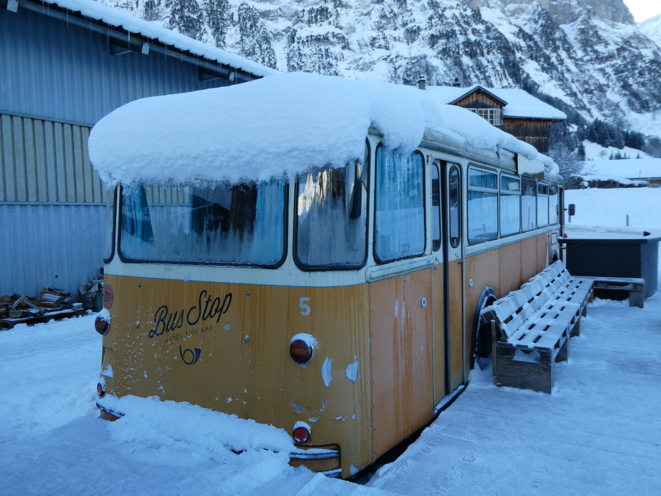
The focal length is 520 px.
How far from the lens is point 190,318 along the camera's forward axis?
3463 millimetres

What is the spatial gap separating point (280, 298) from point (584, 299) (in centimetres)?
589

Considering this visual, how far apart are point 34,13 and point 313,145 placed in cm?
875

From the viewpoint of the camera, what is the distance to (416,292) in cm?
387

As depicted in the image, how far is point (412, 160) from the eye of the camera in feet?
12.5

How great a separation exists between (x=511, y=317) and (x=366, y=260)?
294cm

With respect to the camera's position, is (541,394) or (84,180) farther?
(84,180)

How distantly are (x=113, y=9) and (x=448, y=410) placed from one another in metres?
9.89

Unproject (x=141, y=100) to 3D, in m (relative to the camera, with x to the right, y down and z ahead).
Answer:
(-1.40, -1.10, 3.84)

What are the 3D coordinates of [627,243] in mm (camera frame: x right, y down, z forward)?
(5500, -87, 9602)

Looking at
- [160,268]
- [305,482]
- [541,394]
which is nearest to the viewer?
[305,482]

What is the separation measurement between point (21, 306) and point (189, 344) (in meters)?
6.63

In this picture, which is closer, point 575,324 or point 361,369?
point 361,369

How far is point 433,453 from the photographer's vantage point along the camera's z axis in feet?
11.5

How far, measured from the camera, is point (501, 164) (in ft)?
19.6

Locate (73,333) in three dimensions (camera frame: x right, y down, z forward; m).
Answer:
(-3.91, 1.29, 7.89)

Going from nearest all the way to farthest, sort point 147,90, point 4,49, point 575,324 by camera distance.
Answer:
point 575,324 → point 4,49 → point 147,90

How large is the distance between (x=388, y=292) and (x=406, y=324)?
0.39 metres

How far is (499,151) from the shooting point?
19.0ft

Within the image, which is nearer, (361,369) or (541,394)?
(361,369)

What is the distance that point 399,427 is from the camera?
3574mm

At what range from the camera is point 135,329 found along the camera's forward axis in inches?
146

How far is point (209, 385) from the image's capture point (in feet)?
11.2
